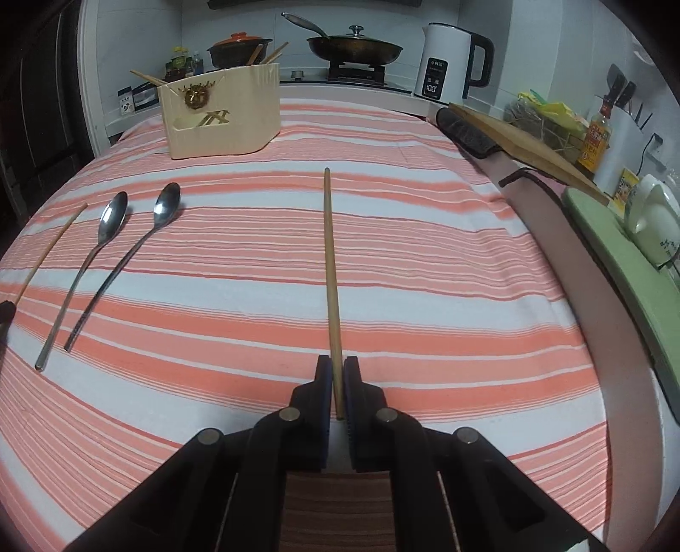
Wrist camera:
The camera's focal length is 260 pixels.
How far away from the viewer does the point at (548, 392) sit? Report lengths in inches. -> about 4.5 in
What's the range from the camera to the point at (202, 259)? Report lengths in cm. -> about 17.2 cm
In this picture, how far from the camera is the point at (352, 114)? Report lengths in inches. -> about 18.2 in
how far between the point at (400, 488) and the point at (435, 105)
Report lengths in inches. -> about 27.0 in
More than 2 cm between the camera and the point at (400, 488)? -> yes
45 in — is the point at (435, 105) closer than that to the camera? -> yes
